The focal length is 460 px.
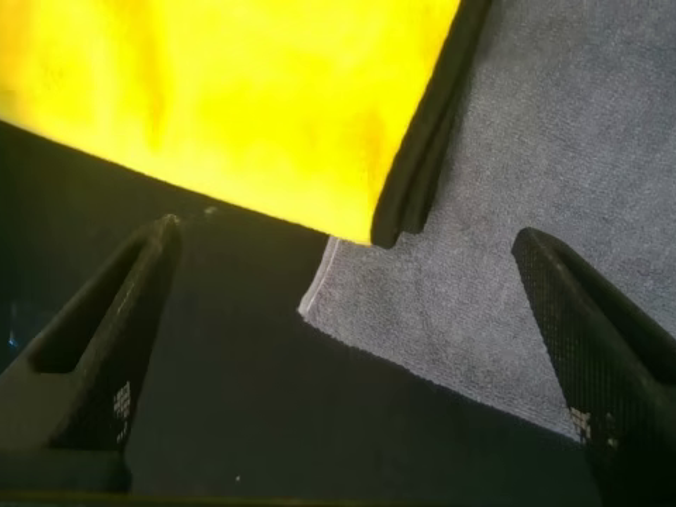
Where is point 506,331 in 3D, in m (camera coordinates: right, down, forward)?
(0.082, 0.038, 0.230)

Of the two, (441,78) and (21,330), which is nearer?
(441,78)

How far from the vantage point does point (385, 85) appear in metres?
0.203

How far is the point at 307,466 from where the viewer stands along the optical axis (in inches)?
10.81

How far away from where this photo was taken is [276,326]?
0.260 meters

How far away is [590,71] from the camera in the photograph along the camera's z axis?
201mm

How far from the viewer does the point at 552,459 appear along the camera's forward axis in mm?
246

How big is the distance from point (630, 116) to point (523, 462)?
17.9cm

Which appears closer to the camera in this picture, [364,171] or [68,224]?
[364,171]

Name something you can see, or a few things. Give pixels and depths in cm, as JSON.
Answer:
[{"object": "yellow towel", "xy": [186, 85], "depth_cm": 22.0}, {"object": "grey towel", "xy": [565, 183], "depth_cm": 21.2}]

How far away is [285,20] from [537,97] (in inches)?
4.60

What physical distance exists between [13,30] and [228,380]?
0.221 meters

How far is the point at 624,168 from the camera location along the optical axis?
0.206 meters

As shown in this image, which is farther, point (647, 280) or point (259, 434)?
point (259, 434)

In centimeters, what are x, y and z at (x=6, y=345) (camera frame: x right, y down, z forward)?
(-22.8, 6.3, 29.7)

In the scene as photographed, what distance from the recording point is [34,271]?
28.0 cm

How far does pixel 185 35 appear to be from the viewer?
216mm

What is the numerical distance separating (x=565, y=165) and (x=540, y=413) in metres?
0.124
